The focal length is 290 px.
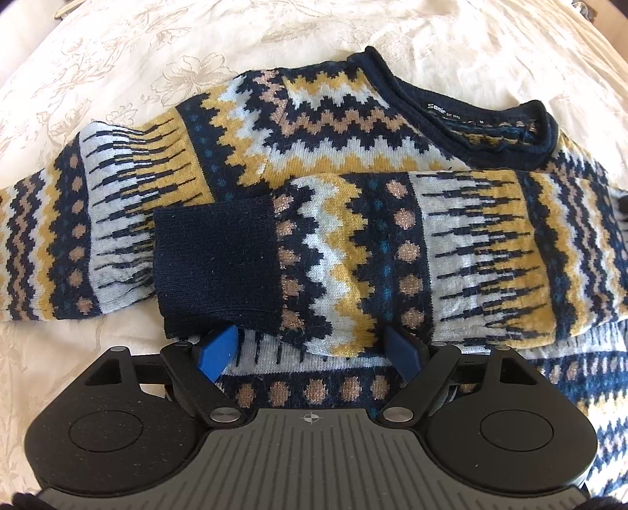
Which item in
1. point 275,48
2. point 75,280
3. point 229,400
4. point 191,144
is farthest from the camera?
point 275,48

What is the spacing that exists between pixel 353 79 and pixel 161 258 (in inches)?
6.80

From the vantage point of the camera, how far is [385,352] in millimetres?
127

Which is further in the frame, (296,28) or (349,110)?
(296,28)

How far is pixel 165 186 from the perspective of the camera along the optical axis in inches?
5.95

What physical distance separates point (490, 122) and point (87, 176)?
294mm

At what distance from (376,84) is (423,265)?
0.14 metres

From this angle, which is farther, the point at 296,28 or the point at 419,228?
the point at 296,28

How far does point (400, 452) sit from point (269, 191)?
0.450 feet

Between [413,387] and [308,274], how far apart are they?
7.7cm

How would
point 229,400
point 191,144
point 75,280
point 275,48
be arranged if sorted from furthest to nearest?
point 275,48, point 191,144, point 75,280, point 229,400

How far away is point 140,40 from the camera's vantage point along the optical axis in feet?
0.68

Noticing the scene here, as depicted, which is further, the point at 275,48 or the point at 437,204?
the point at 275,48

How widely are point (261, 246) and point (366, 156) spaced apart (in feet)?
0.27

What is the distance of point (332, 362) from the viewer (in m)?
0.13

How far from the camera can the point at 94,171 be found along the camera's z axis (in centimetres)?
14.2

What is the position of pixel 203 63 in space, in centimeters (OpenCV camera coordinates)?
(-8.8, -16.2, 18.6)

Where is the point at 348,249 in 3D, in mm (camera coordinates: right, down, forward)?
(18, -6, 142)

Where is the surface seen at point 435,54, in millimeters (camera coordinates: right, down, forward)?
(112, -190, 199)

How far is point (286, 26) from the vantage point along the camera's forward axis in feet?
0.67

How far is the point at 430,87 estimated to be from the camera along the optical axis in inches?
7.46

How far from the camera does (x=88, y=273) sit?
133mm

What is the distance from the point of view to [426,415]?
6.2 centimetres
